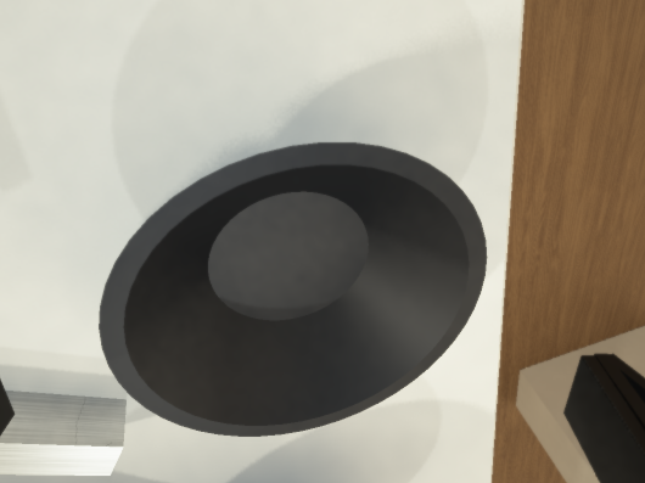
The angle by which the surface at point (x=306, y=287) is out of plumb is 90°.
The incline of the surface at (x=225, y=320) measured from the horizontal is 48°.
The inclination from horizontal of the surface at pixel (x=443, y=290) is 48°.
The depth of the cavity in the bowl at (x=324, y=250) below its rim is 0.019 metres.
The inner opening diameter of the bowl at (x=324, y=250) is 0.073 metres.
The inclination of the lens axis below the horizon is 49°.
